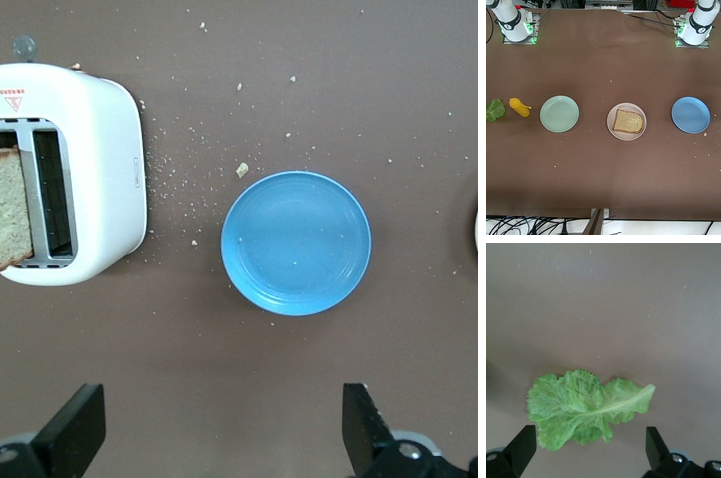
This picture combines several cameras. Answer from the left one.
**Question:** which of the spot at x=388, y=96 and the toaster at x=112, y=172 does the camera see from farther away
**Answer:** The spot at x=388, y=96.

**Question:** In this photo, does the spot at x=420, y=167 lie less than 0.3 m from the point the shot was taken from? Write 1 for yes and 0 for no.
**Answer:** 0

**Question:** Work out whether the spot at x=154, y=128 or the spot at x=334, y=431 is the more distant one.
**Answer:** The spot at x=334, y=431.

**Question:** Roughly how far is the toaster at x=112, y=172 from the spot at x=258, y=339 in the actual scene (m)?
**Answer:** 0.319 m.

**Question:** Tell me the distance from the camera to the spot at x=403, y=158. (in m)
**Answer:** 0.521 m.

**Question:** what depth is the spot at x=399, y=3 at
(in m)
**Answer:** 0.478 m.

